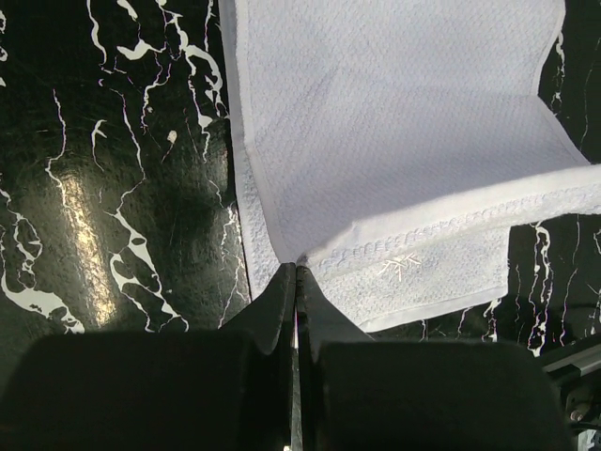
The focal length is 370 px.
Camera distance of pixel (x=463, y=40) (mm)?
256 mm
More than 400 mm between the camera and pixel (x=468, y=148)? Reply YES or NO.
NO
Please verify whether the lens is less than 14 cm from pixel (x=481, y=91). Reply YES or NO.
NO
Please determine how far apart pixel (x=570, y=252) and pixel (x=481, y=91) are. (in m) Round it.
0.20 m
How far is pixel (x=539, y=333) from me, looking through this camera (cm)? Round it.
37 cm
